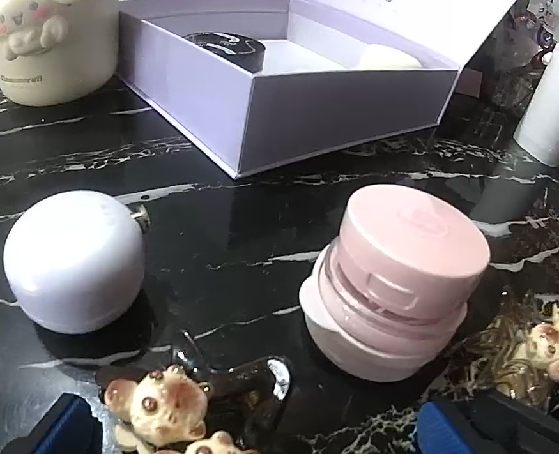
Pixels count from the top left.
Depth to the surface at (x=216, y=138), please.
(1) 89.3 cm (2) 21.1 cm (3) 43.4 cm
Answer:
(2)
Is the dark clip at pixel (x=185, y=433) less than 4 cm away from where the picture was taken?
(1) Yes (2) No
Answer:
(2)
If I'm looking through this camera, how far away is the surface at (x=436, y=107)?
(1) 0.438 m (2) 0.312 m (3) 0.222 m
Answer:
(2)
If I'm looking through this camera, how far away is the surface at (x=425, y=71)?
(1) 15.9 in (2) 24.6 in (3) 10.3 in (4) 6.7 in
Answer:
(3)
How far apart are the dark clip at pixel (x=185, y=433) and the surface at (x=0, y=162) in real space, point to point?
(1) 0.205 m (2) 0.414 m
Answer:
(1)
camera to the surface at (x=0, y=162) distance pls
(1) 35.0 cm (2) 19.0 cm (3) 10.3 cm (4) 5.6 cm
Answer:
(2)
